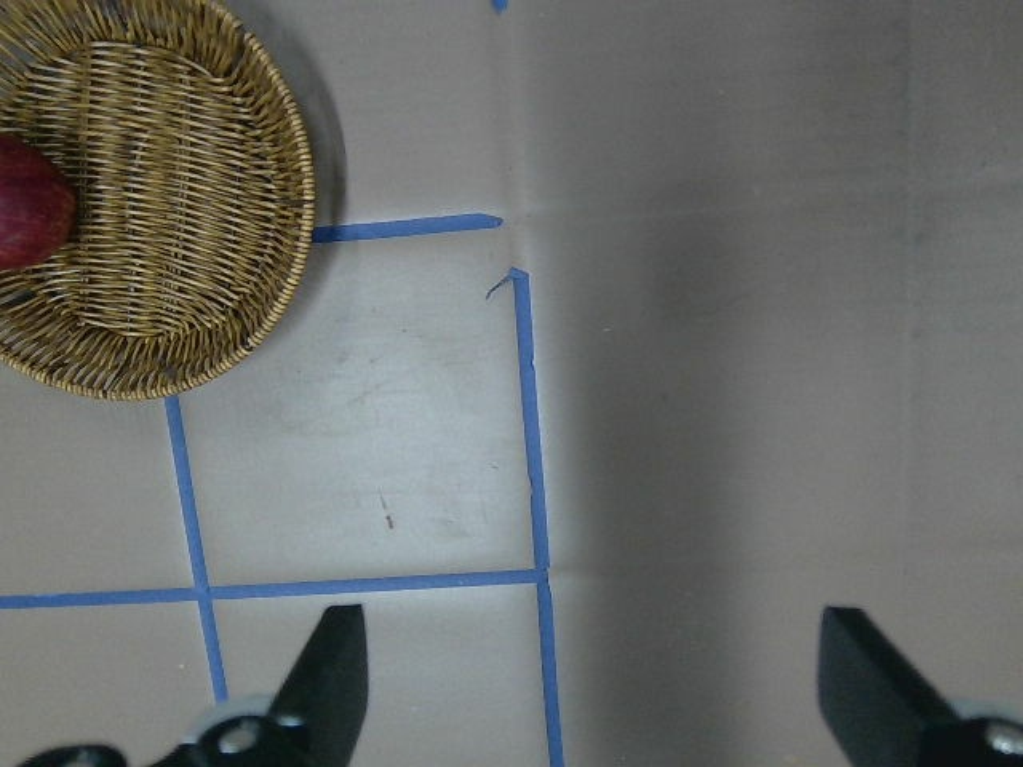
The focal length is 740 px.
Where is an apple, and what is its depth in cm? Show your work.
Position in the image: (37, 195)
Edge pixels: (37, 151), (37, 262)
Apparent size = 262 - 151 = 111 px
Physical size ≈ 6.4 cm
Depth = focal length * physical size / apparent size = 740 * 6.4 / 111 = 42.7 cm
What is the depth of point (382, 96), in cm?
45.3
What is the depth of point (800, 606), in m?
0.50
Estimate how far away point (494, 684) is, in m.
0.52
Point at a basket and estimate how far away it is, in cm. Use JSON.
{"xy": [162, 107], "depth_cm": 45.3}
